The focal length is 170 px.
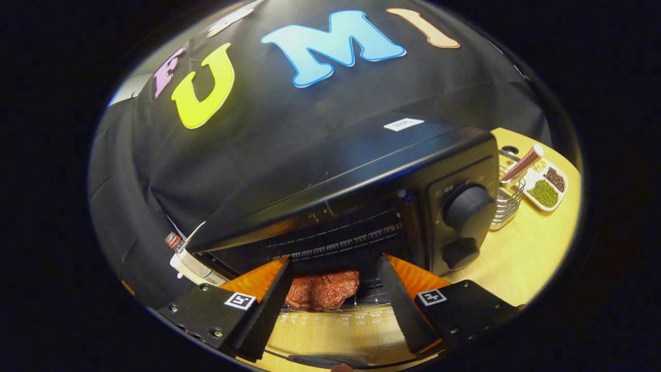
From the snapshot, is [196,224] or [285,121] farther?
[196,224]

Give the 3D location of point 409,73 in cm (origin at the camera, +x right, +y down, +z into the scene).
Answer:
(18.8, -32.0, 27.6)

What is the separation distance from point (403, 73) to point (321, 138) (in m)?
0.282

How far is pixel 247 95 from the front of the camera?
330 millimetres

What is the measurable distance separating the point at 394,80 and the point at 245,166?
468 millimetres

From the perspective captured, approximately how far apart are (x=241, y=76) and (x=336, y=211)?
0.492m

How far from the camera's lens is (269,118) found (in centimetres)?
36.1

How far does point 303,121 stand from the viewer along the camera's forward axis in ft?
1.186

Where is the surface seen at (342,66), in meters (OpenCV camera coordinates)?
(0.024, -0.330, 0.290)

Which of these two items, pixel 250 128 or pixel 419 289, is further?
pixel 250 128

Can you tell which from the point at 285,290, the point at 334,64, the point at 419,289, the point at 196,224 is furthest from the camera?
the point at 196,224

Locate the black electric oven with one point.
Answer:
[361,171]

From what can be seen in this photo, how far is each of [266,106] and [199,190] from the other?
0.424 m

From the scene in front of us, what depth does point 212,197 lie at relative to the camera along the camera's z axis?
48.4 centimetres

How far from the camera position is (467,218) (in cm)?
6.7

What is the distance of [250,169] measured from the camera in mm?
427

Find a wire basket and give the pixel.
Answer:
[508,201]

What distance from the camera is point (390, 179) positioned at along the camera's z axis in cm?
7.6

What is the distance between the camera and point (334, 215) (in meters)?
0.087
